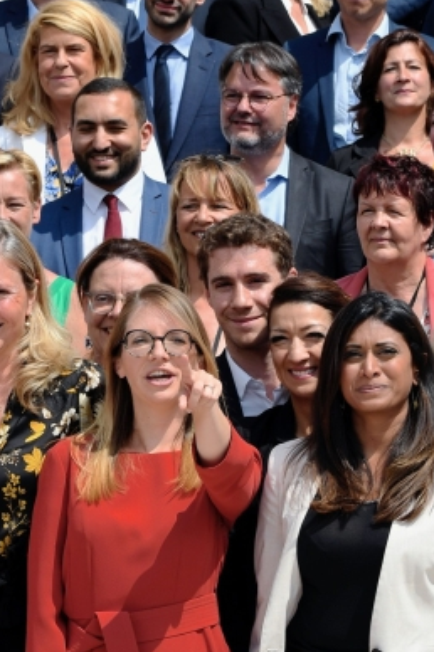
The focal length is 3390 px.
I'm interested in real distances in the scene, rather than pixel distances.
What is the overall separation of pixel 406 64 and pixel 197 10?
3806 millimetres

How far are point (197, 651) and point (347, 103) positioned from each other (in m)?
7.67

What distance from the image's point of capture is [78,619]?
30.9 feet

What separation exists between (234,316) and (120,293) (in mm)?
434

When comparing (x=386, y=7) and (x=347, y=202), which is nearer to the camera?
(x=347, y=202)

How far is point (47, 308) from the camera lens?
1032 cm

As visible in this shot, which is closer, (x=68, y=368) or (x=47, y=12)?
(x=68, y=368)

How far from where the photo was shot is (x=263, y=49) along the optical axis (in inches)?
577

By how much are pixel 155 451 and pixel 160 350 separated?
32cm

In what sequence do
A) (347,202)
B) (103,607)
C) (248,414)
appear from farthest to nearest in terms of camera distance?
(347,202)
(248,414)
(103,607)

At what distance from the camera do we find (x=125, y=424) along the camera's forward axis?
9.65m

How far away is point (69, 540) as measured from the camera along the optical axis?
936 cm

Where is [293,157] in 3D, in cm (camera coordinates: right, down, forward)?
(33, -72, 1446)

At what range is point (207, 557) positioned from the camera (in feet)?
30.9

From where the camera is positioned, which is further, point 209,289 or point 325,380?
point 209,289

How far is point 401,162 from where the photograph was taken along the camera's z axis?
481 inches

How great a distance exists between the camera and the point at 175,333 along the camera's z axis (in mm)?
9439

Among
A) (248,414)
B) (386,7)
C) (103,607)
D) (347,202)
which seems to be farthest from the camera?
(386,7)

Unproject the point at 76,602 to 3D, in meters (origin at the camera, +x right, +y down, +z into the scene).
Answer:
(-0.39, 0.77, 9.38)

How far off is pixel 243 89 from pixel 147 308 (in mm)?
5169

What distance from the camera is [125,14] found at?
1752cm

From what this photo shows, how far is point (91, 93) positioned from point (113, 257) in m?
3.24

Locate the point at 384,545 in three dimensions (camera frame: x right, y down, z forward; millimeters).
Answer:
(449, 589, 9101)
